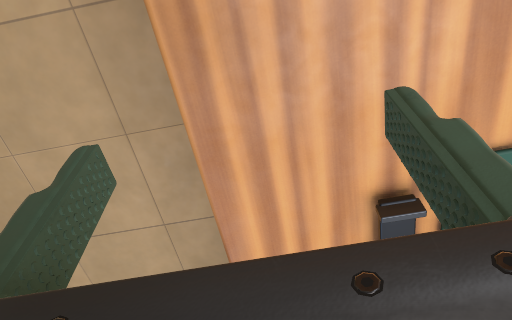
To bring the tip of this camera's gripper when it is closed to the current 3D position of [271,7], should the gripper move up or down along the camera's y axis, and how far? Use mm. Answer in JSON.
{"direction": "up", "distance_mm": 135}

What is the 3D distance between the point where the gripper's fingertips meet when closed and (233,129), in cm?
28.0

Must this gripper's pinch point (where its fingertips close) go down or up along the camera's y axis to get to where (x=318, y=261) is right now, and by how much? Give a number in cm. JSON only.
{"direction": "down", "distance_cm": 2.5}

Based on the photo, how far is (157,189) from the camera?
54.55 inches

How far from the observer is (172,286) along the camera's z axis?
6.5 cm

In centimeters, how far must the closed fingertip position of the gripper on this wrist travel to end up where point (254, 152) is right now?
29.5

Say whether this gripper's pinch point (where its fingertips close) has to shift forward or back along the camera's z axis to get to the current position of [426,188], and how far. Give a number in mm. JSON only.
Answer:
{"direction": "back", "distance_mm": 39}

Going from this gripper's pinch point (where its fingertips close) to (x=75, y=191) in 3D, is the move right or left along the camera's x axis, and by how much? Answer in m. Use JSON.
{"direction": "left", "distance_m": 0.055}

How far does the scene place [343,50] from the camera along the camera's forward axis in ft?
1.265

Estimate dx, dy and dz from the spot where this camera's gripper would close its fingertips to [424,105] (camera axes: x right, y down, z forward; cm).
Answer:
(6.1, -1.0, -2.6)

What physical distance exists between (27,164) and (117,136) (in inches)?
13.48

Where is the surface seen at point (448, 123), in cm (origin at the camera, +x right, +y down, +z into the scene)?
(5.7, -1.1, 11.3)

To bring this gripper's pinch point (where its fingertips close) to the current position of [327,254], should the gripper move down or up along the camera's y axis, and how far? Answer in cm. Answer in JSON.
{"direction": "down", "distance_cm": 2.4}

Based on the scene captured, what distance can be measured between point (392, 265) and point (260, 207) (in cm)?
43.3

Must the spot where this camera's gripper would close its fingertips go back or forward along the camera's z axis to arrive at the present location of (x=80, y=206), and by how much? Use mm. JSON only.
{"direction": "back", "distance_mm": 22}

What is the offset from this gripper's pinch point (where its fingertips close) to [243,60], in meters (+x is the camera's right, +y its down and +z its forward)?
(-0.007, -0.092, 0.236)

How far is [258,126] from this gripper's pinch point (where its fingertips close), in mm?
278

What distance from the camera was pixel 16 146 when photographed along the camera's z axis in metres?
1.279

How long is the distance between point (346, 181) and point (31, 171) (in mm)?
1237

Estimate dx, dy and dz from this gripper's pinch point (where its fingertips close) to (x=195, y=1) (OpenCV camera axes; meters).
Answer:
(-0.051, -0.139, 0.206)
